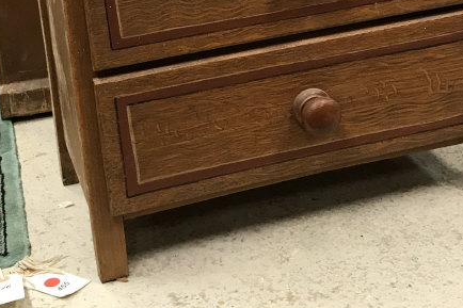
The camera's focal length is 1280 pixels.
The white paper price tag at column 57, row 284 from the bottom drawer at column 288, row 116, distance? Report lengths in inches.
13.7

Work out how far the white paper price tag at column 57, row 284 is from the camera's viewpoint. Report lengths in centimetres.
155.8

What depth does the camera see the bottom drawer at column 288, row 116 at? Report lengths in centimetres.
156.0

